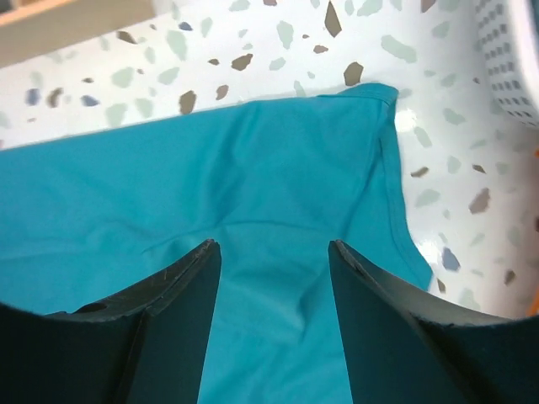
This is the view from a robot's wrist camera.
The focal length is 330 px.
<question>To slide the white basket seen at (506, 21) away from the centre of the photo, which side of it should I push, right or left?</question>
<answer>left</answer>
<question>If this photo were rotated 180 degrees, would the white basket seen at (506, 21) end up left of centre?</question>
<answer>yes</answer>
